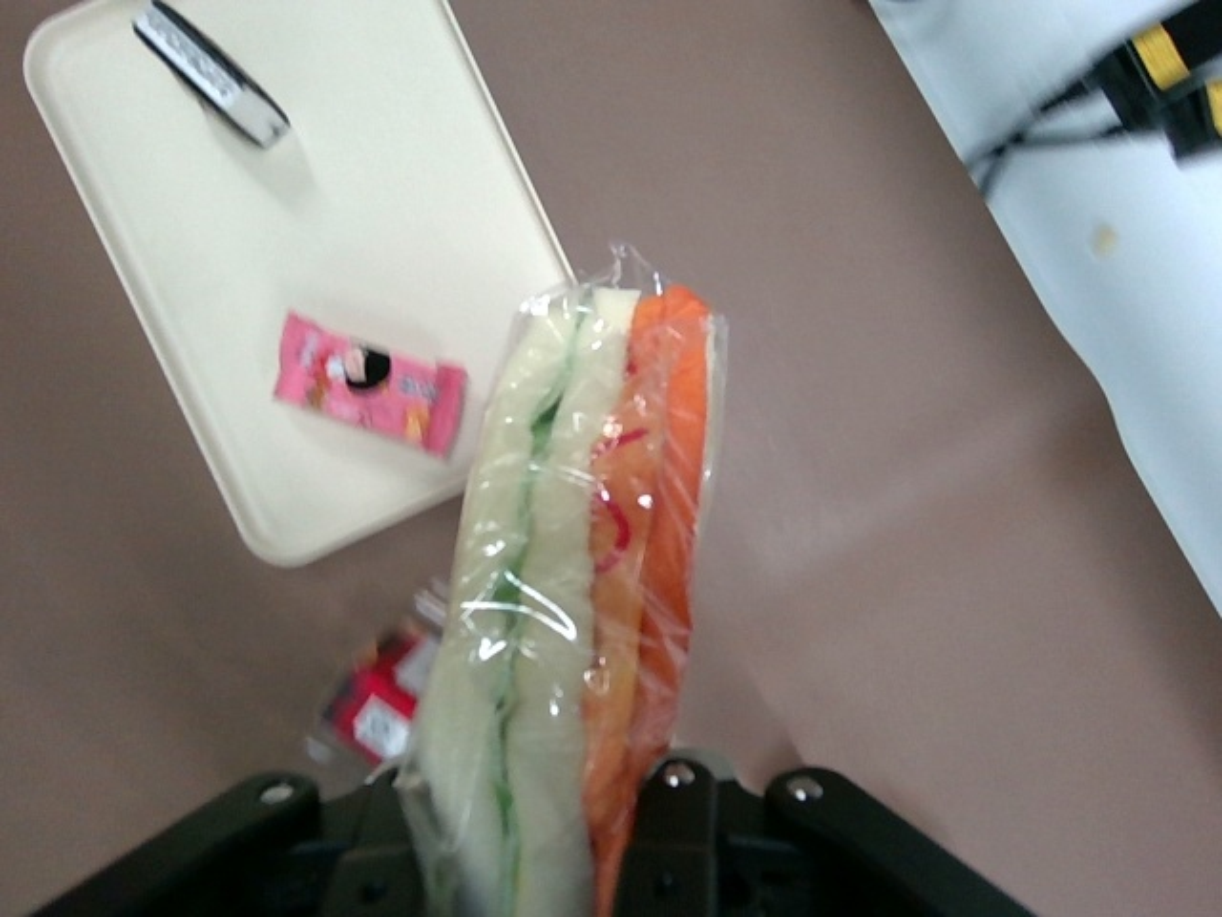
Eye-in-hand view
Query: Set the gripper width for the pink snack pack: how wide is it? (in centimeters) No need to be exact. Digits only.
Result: 5
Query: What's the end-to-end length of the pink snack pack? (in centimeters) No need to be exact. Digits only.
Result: 12
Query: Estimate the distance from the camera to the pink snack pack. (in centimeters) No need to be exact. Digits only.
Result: 45
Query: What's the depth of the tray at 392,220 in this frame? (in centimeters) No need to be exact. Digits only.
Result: 48
